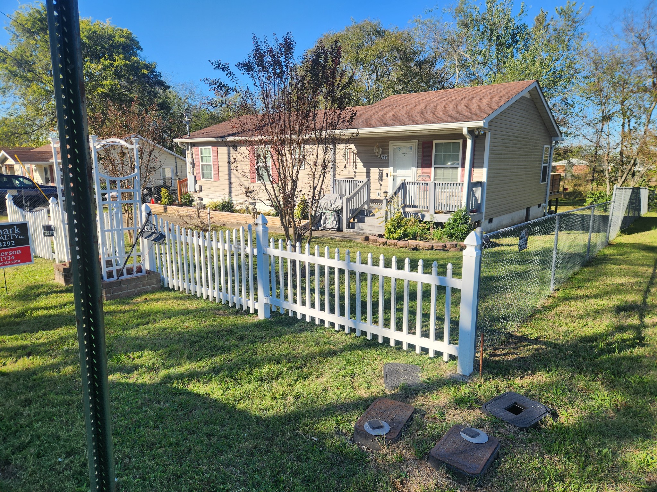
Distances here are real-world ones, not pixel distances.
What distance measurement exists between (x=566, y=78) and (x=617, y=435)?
28.4 metres

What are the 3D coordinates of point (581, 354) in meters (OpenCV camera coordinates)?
(2.66, 1.15, 4.36)

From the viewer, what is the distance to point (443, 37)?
104 feet

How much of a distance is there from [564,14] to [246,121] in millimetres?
28084

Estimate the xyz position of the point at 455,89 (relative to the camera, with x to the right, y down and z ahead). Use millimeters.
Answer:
(5016, -6183, 16406)

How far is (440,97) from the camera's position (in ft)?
51.2

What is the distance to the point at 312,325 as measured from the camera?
526cm

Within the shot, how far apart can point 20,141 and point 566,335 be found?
157 feet

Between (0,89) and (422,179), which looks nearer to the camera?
(422,179)

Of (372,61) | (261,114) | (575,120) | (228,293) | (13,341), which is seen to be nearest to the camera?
(13,341)

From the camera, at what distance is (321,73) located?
6672 millimetres

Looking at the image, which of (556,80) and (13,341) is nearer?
(13,341)

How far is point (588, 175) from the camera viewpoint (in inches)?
1045

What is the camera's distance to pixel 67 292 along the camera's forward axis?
259 inches

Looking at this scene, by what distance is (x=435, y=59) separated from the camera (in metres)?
32.0

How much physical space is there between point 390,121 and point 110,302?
10212mm

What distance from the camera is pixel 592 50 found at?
71.4ft

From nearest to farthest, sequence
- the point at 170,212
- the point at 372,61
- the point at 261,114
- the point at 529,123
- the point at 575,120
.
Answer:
the point at 261,114
the point at 529,123
the point at 170,212
the point at 575,120
the point at 372,61

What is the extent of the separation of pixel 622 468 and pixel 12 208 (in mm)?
11722

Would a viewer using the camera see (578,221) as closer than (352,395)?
No

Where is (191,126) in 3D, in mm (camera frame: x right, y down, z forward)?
(-14306, -12469, 43188)

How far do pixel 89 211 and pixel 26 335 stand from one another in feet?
14.3

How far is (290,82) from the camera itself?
6.81m
